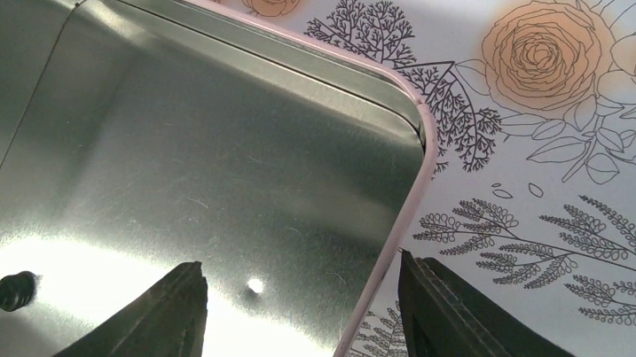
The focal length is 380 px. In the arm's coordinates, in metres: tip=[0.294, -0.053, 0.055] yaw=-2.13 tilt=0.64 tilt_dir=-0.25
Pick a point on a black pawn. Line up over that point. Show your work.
Black pawn: at (11, 294)
Going straight down, the gripper lands at: (339, 259)
Gap right in the image ≈ -0.146 m
Gap up in the image ≈ -0.019 m
Image right, in the arm's axes = (cos(yaw), sin(yaw)) = (cos(-2.13), sin(-2.13)) = (-0.531, -0.848)
Image up, in the arm's axes = (-sin(yaw), cos(yaw)) = (0.848, -0.531)
Move = gap right * image right + gap up * image up = -0.146 * (-0.531, -0.848) + (-0.019) * (0.848, -0.531) = (0.061, 0.134) m
New position = tip + move = (0.294, -0.053) + (0.061, 0.134) = (0.355, 0.081) m
Distance to move = sqrt(0.061^2 + 0.134^2) = 0.147 m
Lined up to begin with (within 0.02 m)? 0.147 >= 0.02, so no
